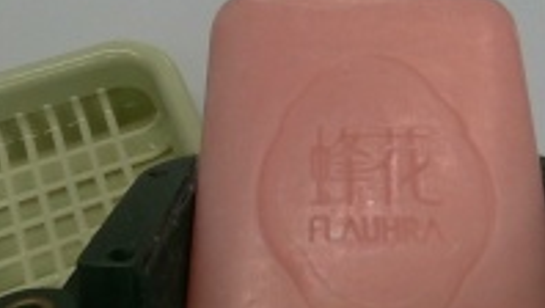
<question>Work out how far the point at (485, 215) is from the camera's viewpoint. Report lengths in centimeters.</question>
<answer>It's about 7.4 cm away.</answer>
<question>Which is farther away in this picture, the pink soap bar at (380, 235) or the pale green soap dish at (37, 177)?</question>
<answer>The pale green soap dish sits farther back.</answer>
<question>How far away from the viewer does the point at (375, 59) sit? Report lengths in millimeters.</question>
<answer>81 mm.</answer>
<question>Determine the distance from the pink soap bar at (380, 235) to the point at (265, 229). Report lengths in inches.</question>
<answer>Approximately 0.6 in.</answer>
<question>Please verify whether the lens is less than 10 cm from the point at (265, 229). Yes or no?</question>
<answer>yes</answer>
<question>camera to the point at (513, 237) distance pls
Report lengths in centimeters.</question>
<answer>About 7.4 cm from the camera.</answer>
